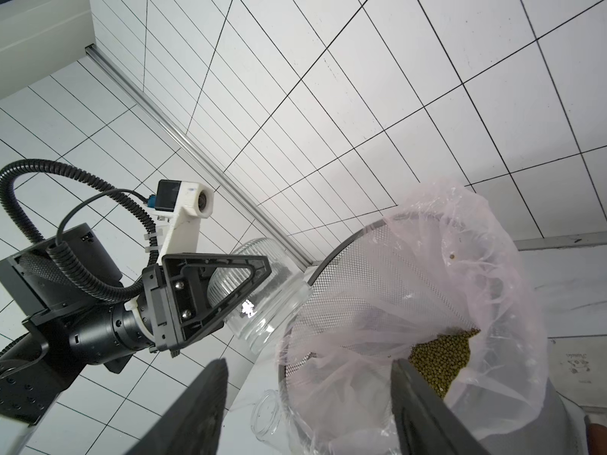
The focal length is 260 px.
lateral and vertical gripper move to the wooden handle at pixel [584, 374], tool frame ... Right: 34 cm, then down: 20 cm
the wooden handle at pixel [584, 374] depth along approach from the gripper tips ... 14 cm
